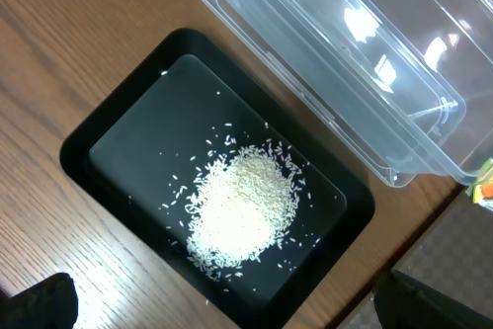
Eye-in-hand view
[request] How far does the camera sit from the black tray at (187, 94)? I need it in cm. Number only.
[reply] 34.8
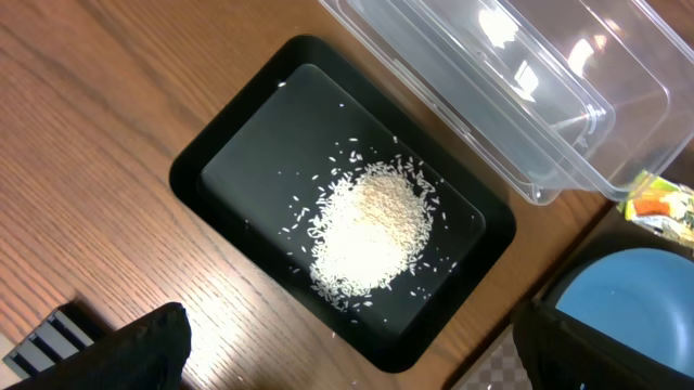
[request] How far does the camera sit from the black tray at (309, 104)? I need it in cm. Number only.
[reply] 34.9
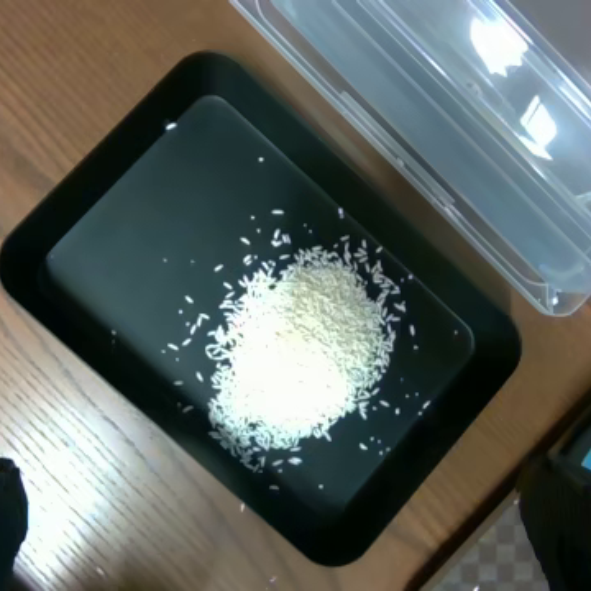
[request] How far does the camera sit from the black tray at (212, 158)? I need it in cm. Number only.
[reply] 34.8
